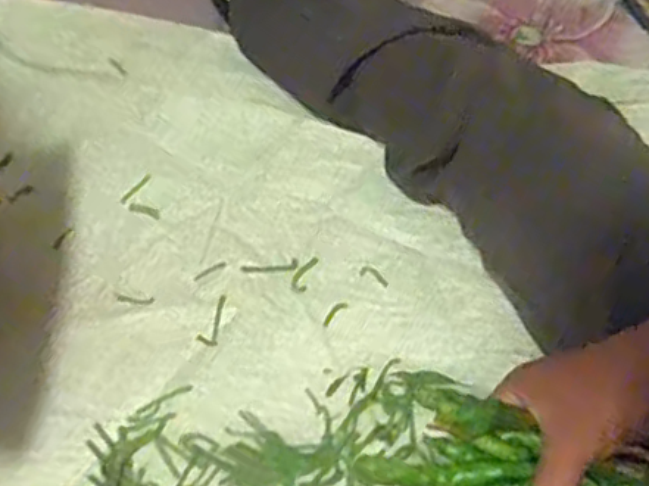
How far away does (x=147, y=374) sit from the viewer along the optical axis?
23.58 inches

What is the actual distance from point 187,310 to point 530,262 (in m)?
0.251

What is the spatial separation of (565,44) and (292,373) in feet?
1.135

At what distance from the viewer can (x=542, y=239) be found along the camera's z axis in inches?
19.74

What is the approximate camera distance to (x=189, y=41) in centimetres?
72.0

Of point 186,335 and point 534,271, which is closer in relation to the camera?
point 534,271

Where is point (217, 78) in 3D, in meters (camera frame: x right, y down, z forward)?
(-0.086, -0.136, 0.696)

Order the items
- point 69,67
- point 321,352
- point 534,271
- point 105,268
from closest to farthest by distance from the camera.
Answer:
1. point 534,271
2. point 321,352
3. point 105,268
4. point 69,67

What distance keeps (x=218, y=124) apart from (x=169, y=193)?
0.221 ft

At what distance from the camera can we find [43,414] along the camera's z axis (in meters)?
0.598

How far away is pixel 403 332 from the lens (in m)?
0.573

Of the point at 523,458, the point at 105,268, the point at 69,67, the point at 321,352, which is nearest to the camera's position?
the point at 523,458

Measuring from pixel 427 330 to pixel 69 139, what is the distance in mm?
333

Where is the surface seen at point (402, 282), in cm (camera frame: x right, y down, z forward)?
(5.6, 2.7, 58.9)

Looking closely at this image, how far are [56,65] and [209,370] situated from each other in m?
0.314

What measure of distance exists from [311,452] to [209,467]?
65mm

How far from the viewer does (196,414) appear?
0.576 meters

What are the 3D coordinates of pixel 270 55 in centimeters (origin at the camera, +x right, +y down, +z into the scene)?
(-4.3, -15.3, 67.6)

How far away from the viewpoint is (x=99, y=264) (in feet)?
2.111

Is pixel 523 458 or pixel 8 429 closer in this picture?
pixel 523 458

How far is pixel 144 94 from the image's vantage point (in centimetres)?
70.6

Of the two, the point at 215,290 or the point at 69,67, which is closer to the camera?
the point at 215,290

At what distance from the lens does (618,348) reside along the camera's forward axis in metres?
0.393
